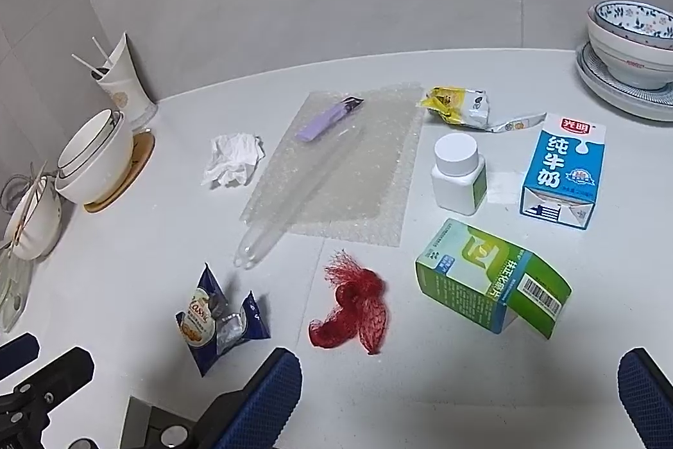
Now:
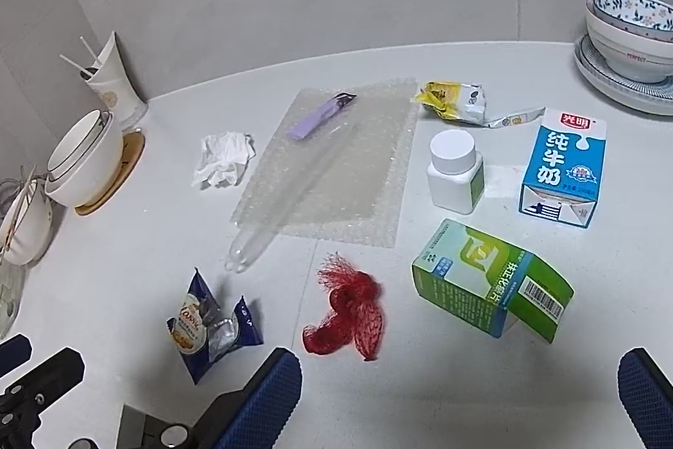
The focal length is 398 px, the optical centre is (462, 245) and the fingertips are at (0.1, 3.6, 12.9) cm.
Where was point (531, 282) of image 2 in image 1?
[530, 279]
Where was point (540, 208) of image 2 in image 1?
[540, 210]
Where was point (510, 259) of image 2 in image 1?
[510, 257]
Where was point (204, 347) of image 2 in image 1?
[213, 340]
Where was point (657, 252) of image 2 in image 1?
[654, 253]
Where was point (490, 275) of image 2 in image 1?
[490, 272]
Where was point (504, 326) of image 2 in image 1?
[504, 322]
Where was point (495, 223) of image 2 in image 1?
[496, 223]
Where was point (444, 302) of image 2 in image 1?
[446, 298]
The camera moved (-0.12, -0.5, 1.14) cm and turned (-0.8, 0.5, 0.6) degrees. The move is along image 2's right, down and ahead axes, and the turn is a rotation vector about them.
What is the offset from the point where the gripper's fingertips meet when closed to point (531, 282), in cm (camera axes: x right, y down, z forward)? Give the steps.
Same point in image 1: (530, 279)
Lens distortion: small
Without the rotation = (530, 279) rotated by (0.8, -0.5, -0.6) degrees = (527, 273)
Disparity in y = 273 - 282 = -9 px, too small to triangulate
Depth by eye ≈ 26.5 cm
Right of the camera = (x - centre x) * depth / focal length = (531 - 462) * 26.5 / 398 = 4.6 cm
Down from the camera = (y - centre y) * depth / focal length = (282 - 245) * 26.5 / 398 = 2.5 cm
From the fingertips = (right, down, depth) - fingertips = (4.6, 2.5, 26.5) - (0.1, 3.6, 12.9) = (4.5, -1.1, 13.6) cm
Would the fingertips close on that exact spot? no
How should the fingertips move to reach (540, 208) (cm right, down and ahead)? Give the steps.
Same point in image 1: (540, 210)
Lens distortion: small
Without the rotation = (540, 210) rotated by (0.8, -0.5, -0.6) degrees = (536, 204)
Disparity in x = 536 - 540 = -4 px, too small to triangulate
Depth by eye ≈ 33.3 cm
Right of the camera = (x - centre x) * depth / focal length = (540 - 462) * 33.3 / 398 = 6.5 cm
Down from the camera = (y - centre y) * depth / focal length = (208 - 245) * 33.3 / 398 = -3.1 cm
From the fingertips = (right, down, depth) - fingertips = (6.5, -3.1, 33.3) - (0.1, 3.6, 12.9) = (6.4, -6.7, 20.4) cm
Would the fingertips close on that exact spot? no
